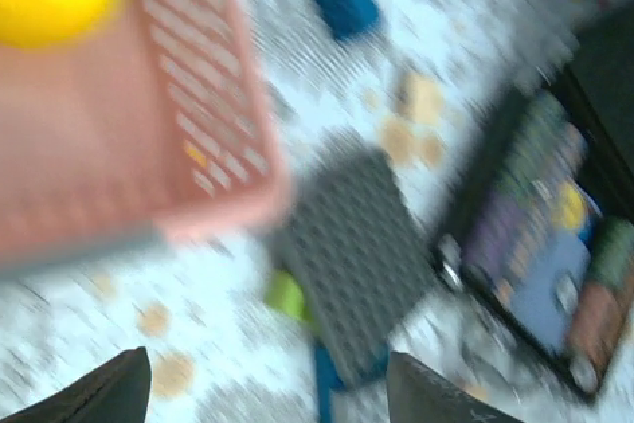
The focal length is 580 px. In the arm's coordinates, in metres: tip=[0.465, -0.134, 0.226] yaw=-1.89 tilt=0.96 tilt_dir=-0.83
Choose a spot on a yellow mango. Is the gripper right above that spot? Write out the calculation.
Yellow mango: pixel (16, 3)
Where the gripper would land: (53, 301)
Gap right in the image: about -0.031 m
Gap up in the image: about 0.126 m
Image right, in the arm's axes = (cos(yaw), sin(yaw)) = (cos(-1.89), sin(-1.89)) = (-0.314, -0.949)
Image up, in the arm's axes = (-sin(yaw), cos(yaw)) = (0.949, -0.314)
Move = gap right * image right + gap up * image up = -0.031 * (-0.314, -0.949) + 0.126 * (0.949, -0.314) = (0.129, -0.010) m
New position = tip + move = (0.465, -0.134) + (0.129, -0.010) = (0.594, -0.144) m
Distance to move = sqrt(0.129^2 + (-0.010)^2) = 0.129 m
Lined up (within 0.02 m)? 0.129 >= 0.02, so no
